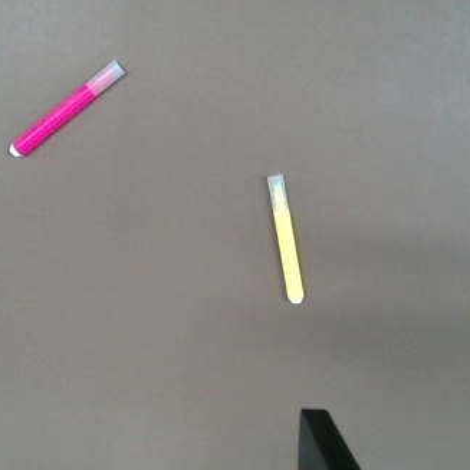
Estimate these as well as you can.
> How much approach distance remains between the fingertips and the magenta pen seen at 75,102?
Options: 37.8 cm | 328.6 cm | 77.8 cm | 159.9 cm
37.8 cm
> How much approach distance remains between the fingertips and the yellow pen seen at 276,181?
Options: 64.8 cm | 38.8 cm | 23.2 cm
38.8 cm
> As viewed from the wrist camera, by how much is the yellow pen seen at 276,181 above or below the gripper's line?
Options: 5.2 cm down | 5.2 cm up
5.2 cm up
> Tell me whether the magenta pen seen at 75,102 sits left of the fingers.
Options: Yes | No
Yes
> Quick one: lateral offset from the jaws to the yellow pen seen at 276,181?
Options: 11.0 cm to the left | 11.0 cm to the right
11.0 cm to the right
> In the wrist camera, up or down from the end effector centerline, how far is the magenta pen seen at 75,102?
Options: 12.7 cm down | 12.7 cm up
12.7 cm up
